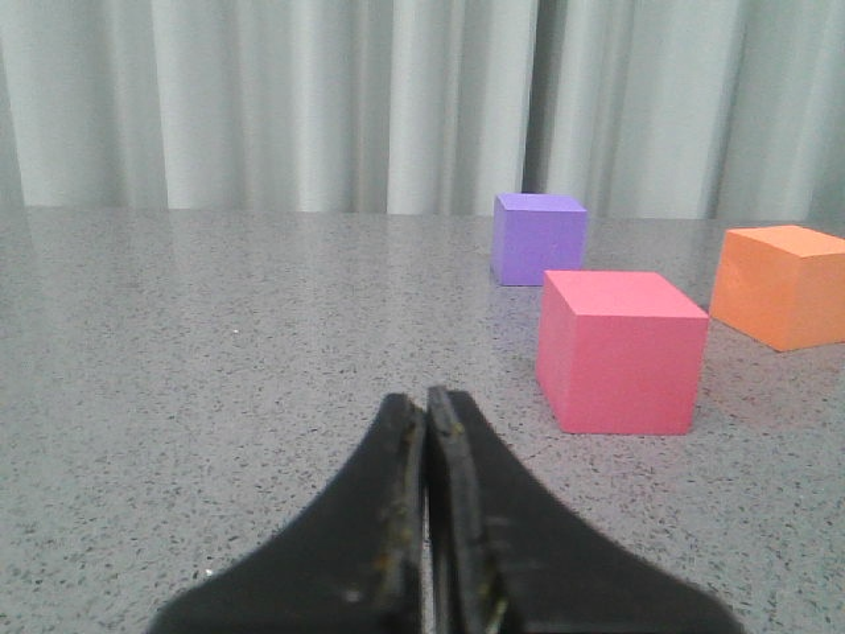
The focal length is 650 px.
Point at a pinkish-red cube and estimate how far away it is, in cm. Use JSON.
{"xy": [618, 350], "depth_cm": 29.0}
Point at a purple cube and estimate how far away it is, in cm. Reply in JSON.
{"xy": [539, 238], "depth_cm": 48.5}
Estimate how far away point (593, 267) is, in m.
0.55
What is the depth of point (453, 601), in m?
0.08
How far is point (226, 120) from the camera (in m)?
0.69
